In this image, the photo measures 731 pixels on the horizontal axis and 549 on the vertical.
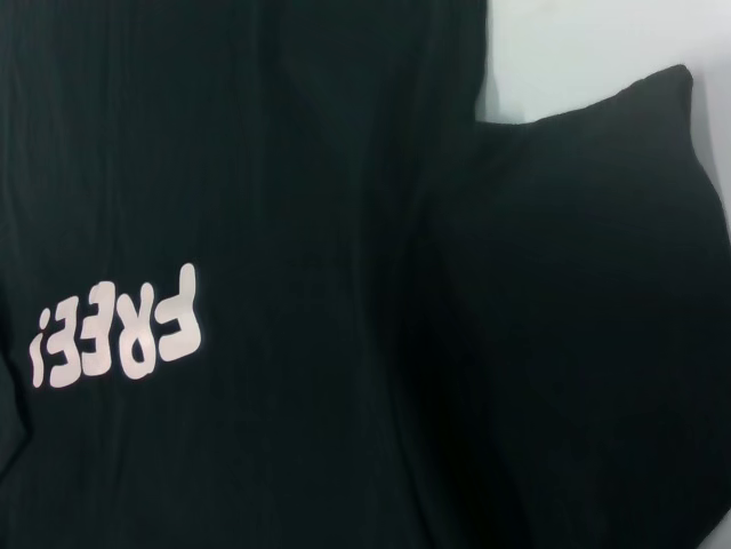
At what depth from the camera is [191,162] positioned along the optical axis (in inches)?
14.46

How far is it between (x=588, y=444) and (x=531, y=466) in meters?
0.020

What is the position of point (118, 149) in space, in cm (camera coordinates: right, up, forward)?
(-15.2, 7.6, 41.8)

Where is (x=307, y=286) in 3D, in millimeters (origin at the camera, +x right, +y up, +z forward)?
(-28, -4, 297)

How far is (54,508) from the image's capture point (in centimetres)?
40.2

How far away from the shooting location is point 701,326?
19.4 centimetres

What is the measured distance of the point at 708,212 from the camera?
197 millimetres

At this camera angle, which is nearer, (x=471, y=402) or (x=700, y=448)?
(x=700, y=448)

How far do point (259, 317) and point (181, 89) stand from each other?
15.1 cm

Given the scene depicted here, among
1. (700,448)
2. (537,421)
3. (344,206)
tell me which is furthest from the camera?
(344,206)

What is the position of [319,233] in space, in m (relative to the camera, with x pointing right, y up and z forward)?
(-0.023, 0.018, 0.297)

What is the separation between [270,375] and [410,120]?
12.5 cm

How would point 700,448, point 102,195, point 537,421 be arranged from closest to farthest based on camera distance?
point 700,448 → point 537,421 → point 102,195

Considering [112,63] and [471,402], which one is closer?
[471,402]

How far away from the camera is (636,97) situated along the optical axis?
0.214 m

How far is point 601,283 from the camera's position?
21.4cm

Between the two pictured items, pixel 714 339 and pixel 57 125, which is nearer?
pixel 714 339

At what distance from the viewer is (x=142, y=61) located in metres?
0.414

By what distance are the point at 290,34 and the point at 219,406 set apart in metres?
0.178

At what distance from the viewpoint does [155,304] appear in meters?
0.368

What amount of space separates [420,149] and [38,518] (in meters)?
0.323

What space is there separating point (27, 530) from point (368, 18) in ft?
1.161

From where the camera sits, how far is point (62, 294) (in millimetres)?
436
